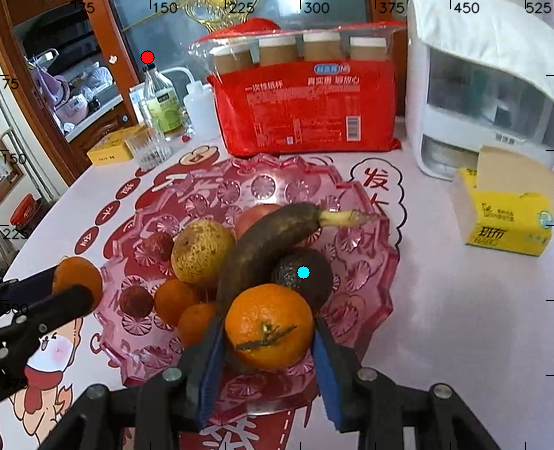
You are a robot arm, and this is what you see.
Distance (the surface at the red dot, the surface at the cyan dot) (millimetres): 697
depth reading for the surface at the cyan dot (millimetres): 189
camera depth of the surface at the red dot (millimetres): 531
